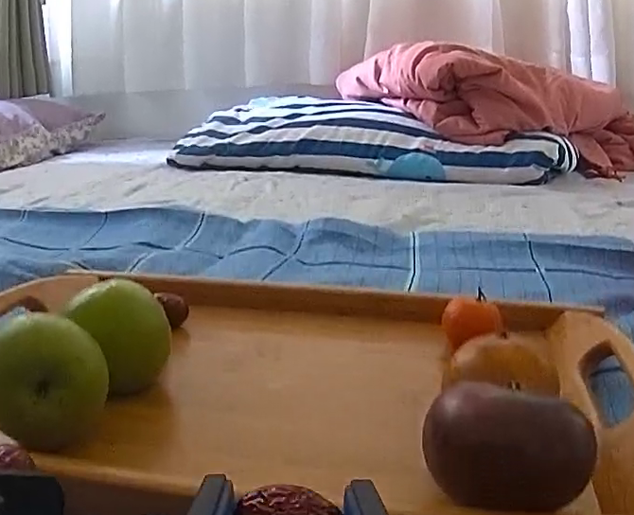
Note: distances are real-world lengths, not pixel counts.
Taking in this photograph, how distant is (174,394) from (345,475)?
0.360 ft

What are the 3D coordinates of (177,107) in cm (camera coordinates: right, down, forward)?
(-35.2, -38.7, 175.7)

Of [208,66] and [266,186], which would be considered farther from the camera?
[208,66]

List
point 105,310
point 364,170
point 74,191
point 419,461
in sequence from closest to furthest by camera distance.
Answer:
point 419,461, point 105,310, point 74,191, point 364,170

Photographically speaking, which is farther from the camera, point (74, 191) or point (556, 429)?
point (74, 191)

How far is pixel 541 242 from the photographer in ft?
2.066

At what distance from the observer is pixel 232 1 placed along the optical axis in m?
1.675

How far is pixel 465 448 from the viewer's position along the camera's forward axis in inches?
9.17

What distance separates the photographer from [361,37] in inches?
64.82

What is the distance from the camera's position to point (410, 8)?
5.303 feet

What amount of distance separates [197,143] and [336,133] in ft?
0.829

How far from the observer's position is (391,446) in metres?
0.299

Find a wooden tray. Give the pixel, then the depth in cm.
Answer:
(288, 381), 36.0 cm

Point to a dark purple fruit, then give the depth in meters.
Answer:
(505, 443), 0.226 meters

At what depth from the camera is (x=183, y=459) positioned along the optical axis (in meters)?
0.287

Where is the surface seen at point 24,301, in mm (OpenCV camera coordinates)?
(-178, 25, 406)

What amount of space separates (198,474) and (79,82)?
5.572 ft

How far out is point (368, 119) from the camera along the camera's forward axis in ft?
3.943

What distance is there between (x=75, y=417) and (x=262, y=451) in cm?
8.1
